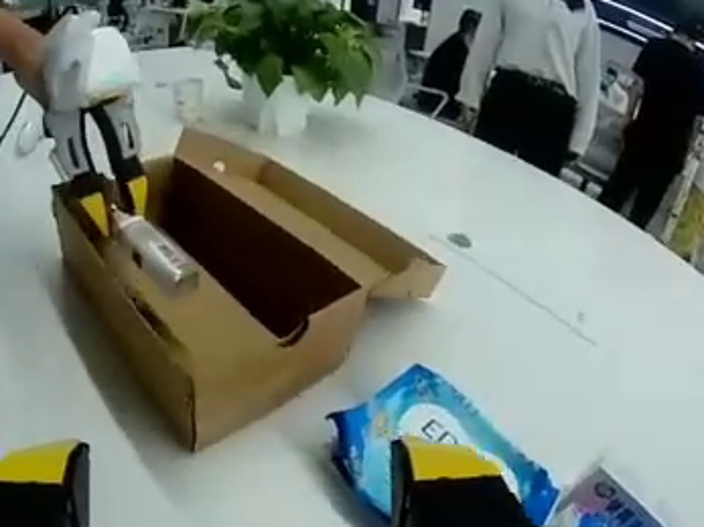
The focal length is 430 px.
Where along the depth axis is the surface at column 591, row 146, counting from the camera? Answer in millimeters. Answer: 2666
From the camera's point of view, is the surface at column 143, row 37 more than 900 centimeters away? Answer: No
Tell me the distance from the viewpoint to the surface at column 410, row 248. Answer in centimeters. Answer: 47.5
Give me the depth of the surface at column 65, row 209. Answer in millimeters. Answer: 330
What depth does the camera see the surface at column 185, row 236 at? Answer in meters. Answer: 0.465
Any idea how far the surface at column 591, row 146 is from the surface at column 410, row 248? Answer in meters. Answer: 2.891
